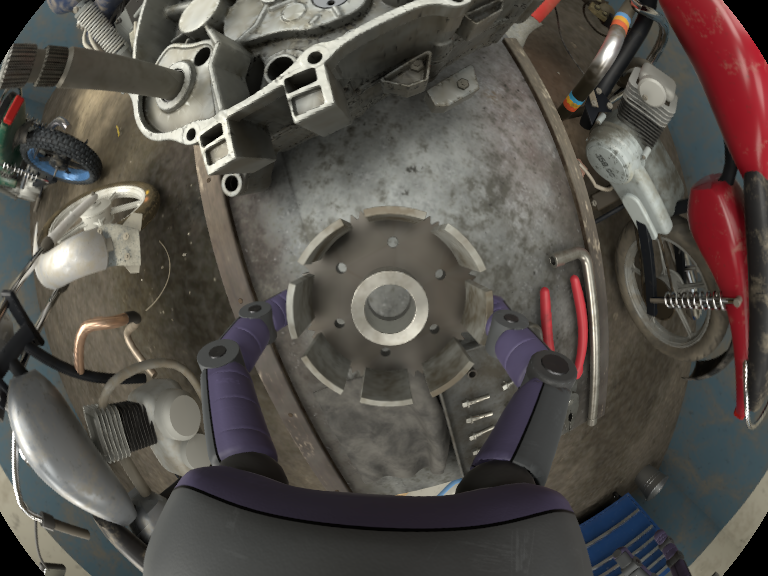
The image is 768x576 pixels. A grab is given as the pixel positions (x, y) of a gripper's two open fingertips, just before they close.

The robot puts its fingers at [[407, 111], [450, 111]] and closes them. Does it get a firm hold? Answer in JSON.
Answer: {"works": false, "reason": "finger_hits_object"}

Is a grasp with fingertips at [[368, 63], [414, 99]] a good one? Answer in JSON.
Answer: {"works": false, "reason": "misses"}

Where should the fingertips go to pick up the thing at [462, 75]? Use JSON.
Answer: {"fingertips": [[432, 72], [469, 132]]}

